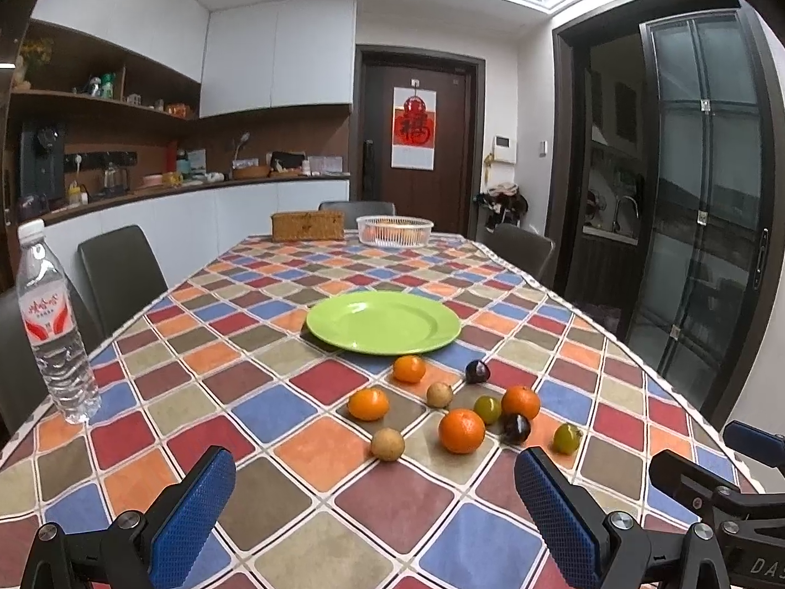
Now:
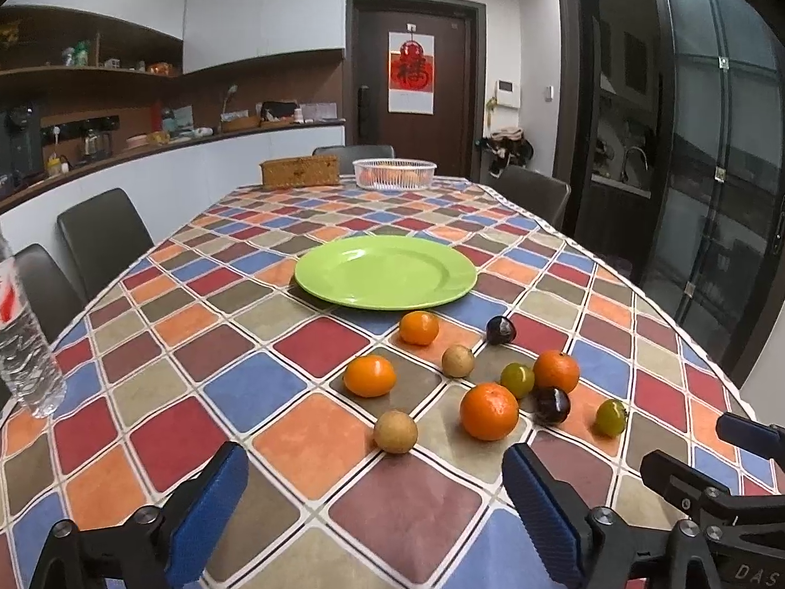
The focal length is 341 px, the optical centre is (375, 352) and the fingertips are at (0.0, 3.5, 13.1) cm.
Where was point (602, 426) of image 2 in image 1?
[559, 445]
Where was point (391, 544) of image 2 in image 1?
[382, 525]
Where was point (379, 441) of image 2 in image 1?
[375, 451]
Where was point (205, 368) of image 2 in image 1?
[231, 394]
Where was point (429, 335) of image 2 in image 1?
[417, 375]
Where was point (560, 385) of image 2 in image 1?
[522, 412]
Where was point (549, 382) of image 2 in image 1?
[513, 410]
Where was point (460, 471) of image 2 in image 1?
[438, 475]
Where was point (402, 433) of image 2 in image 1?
[392, 444]
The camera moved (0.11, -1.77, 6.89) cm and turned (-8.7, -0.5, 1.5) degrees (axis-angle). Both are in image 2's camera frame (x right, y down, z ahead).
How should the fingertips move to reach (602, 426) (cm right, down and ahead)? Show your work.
Match in image 1: (559, 445)
Lens distortion: too large to triangulate
Depth by eye ≈ 21.1 cm
Right of the camera ≈ 17.1 cm
Down from the camera ≈ 5.5 cm
From the fingertips = (right, down, depth) − fingertips = (17.1, 5.5, 21.1) − (0.0, 3.5, 13.1) = (17.1, 2.0, 8.0) cm
Would the fingertips close on that exact spot? no
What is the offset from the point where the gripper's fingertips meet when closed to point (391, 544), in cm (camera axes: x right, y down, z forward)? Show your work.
Match in image 1: (382, 525)
Lens distortion: large, but it mostly cancels out here
Without the rotation = (382, 525) rotated by (8.7, 0.5, -1.5) degrees = (388, 464)
Disparity in y = 464 − 544 = -80 px
Pixels from centre = 464 − 352 = 112 px
Depth = (focal length × move down − pixels from centre × move ahead) / disparity = (341 × (-1.77) − 112 × 6.89) / (-80) = (-603.57 − 771.68) / (-80) = -1375.25 / (-80) = 17.2 cm
Right of the camera ≈ 0.9 cm
Down from the camera ≈ 10.9 cm
From the fingertips = (right, down, depth) − fingertips = (0.9, 10.9, 17.2) − (0.0, 3.5, 13.1) = (0.9, 7.4, 4.1) cm
Would the fingertips close on that exact spot? no
